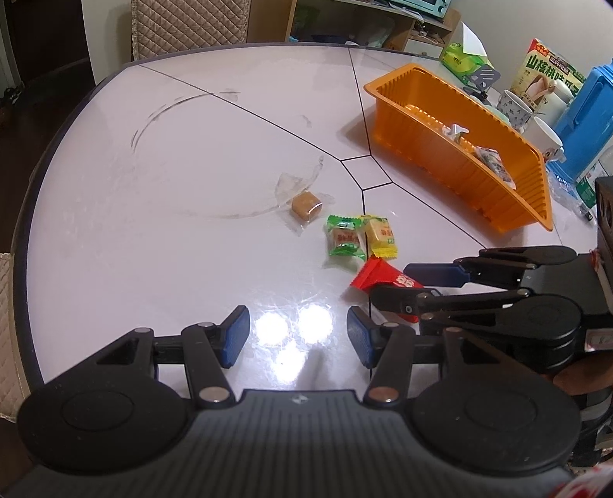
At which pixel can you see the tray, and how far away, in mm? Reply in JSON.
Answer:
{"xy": [423, 151], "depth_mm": 307}

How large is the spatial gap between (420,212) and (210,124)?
0.843 ft

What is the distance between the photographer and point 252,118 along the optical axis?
320mm

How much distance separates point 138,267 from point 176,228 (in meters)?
0.047

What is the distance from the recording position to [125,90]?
0.316m

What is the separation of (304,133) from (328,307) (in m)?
0.209

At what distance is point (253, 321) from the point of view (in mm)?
204

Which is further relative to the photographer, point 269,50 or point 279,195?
point 269,50

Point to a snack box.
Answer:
(547, 74)

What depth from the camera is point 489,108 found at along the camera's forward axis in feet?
1.585

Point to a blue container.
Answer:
[590,120]

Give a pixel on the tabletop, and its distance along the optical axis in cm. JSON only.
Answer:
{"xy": [171, 151], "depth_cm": 27.0}

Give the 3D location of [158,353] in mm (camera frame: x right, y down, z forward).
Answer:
(-50, 36, 84)

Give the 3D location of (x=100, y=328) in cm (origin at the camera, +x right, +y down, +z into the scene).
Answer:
(-15.5, 6.1, 17.2)

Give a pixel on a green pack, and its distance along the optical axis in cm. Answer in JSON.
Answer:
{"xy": [462, 60], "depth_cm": 57.5}

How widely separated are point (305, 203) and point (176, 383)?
178 millimetres

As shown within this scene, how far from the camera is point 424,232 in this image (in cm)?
28.2

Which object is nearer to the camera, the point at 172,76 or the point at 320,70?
the point at 172,76

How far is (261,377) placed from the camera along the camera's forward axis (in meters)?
0.185

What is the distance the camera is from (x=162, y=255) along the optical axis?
213 millimetres

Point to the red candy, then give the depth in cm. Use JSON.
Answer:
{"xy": [371, 273], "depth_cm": 22.4}

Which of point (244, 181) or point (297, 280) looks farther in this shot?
point (244, 181)

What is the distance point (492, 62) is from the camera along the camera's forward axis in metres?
0.944
